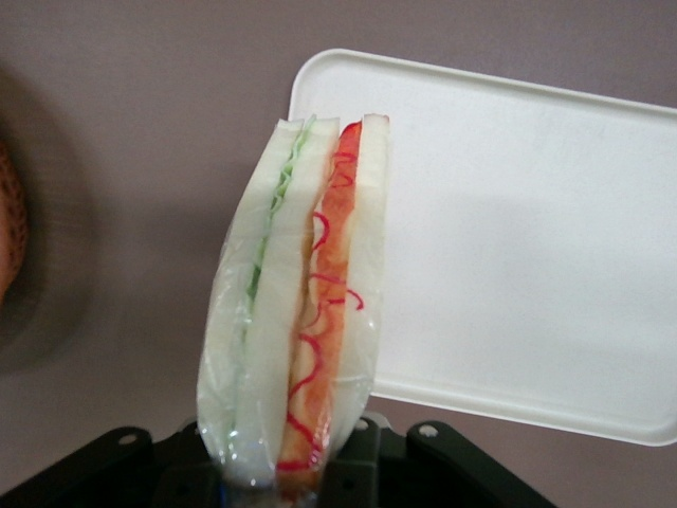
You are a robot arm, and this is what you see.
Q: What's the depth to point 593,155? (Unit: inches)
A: ~12.1 in
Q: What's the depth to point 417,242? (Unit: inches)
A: ~13.0 in
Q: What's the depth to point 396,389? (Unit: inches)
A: ~14.2 in
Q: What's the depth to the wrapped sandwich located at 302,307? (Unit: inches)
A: ~4.6 in
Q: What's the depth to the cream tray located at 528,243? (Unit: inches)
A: ~12.8 in
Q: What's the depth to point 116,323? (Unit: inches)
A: ~14.4 in
